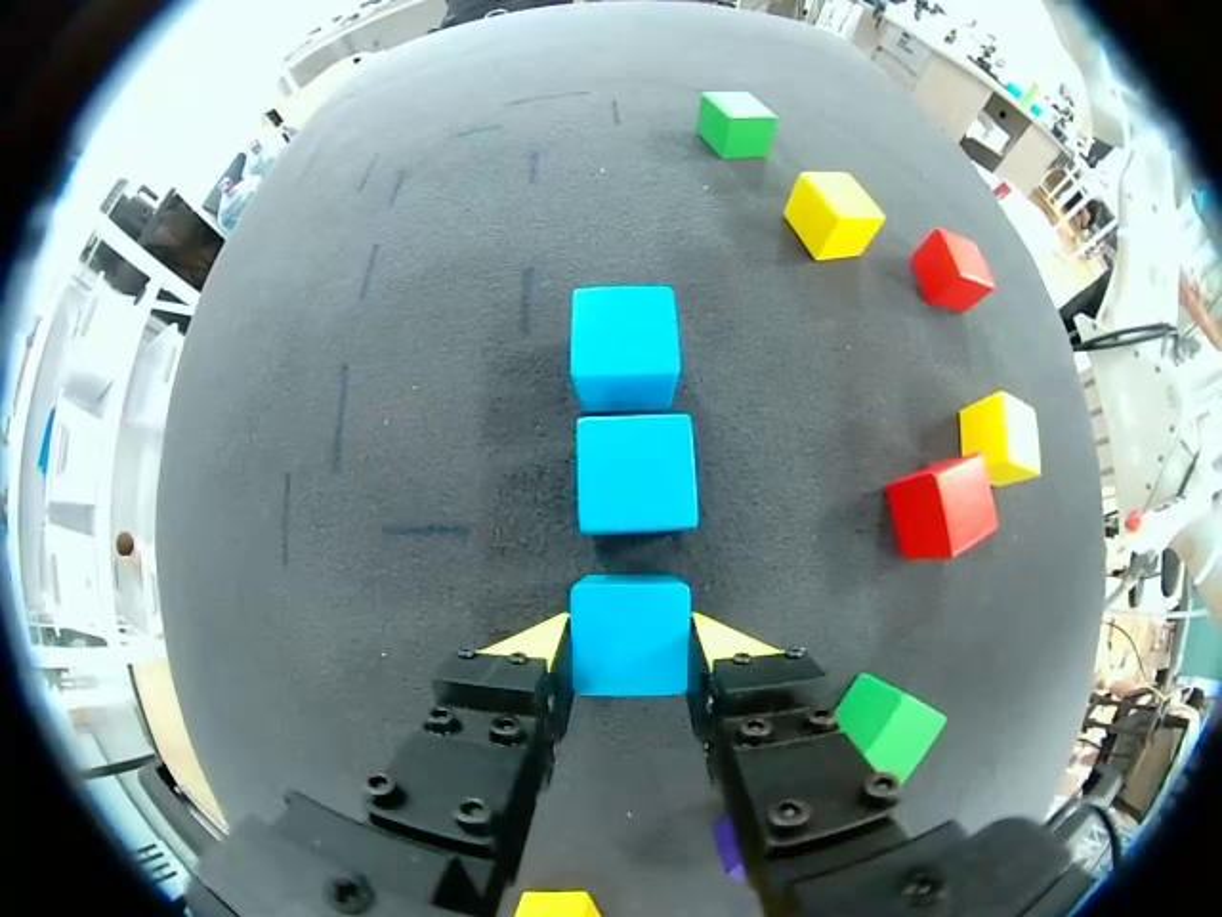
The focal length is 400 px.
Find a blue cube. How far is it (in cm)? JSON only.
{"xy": [625, 362], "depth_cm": 10.6}
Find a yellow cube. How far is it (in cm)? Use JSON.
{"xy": [833, 214], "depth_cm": 12.3}
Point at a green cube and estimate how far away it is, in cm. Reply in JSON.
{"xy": [749, 142], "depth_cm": 15.2}
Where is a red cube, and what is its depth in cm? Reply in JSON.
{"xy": [944, 507], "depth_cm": 10.0}
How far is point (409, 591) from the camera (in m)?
0.123
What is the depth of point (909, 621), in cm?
12.2
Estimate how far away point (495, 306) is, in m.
0.144
